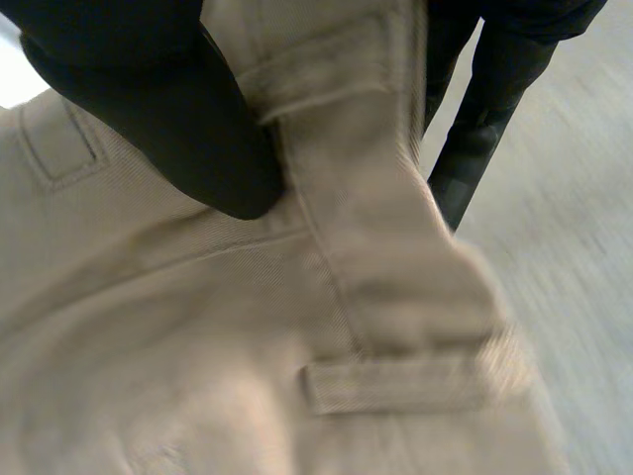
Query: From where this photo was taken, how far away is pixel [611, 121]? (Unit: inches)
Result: I'd say 23.2 in.
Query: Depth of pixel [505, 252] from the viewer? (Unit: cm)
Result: 59.0 cm, roughly.
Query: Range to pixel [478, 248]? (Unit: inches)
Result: Its depth is about 23.8 in.
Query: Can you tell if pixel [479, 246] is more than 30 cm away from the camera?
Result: yes
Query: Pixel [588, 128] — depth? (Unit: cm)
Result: Looks like 60.0 cm.
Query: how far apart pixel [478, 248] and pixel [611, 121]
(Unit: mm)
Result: Best guess: 277 mm.
